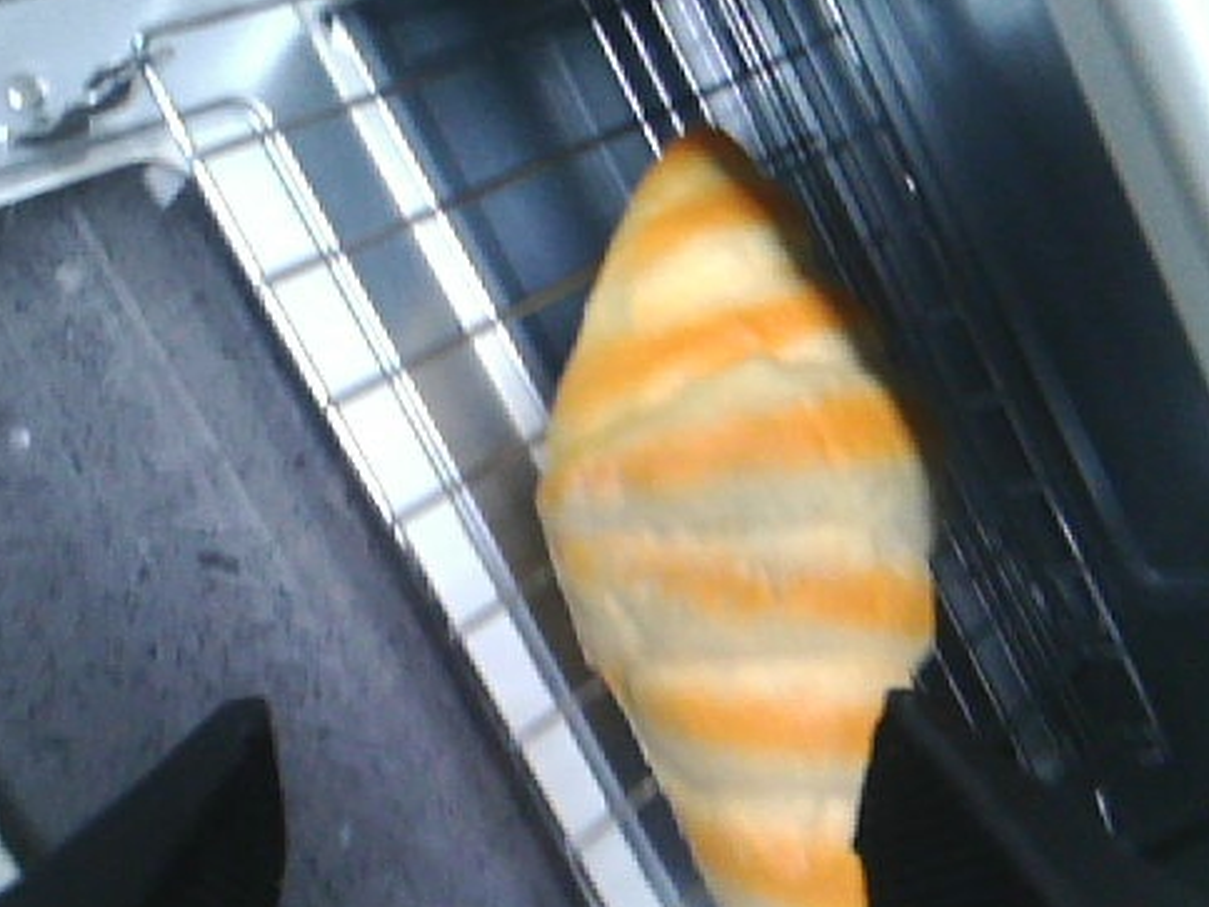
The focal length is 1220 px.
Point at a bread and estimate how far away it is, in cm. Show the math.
Location: (738, 515)
Edge pixels: (571, 606), (925, 482)
Apparent span = √((925 − 571)² + (606 − 482)²) = 375 px
Physical span ≈ 6.5 cm
Distance from the camera = focal length × physical span / apparent span = 1220 × 6.5 / 375 = 21.1 cm
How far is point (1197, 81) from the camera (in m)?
0.13
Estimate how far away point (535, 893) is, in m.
0.29
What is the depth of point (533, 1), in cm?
29.0
